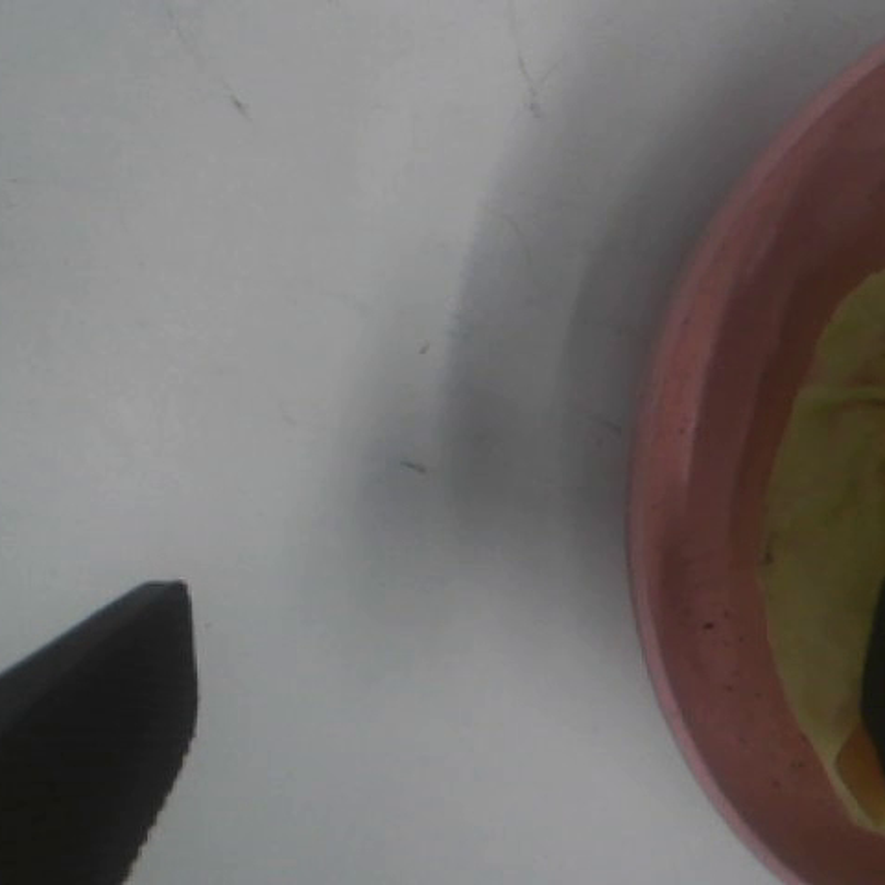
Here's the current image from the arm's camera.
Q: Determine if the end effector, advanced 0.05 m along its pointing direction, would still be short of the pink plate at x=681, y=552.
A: yes
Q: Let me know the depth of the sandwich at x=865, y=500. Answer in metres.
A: 0.186
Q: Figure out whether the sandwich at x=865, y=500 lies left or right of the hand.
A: right
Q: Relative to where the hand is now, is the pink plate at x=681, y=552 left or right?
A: right
